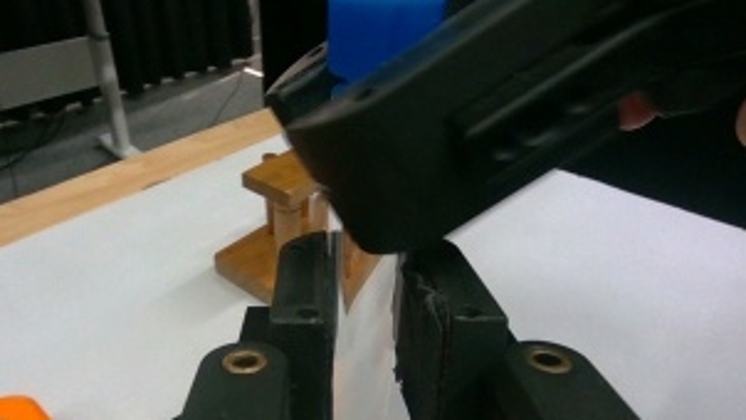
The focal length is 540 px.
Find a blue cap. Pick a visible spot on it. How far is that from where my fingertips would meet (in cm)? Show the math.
Where the fingertips would meet: at (359, 296), depth ≈ 11.4 cm
Blue cap: at (384, 16), depth ≈ 6.4 cm
Forward = object depth - fingertip depth = 6.4 - 11.4 = -5.0 cm
Right of the fingertips ≈ -0.1 cm
Down from the fingertips ≈ -3.6 cm
Distance = √(forward² + right² + down²) = √((-5.0)² + (-0.1)² + (-3.6)²) = 6.2 cm
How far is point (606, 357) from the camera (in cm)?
30.1
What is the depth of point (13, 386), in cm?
28.0
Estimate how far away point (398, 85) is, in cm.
6.6
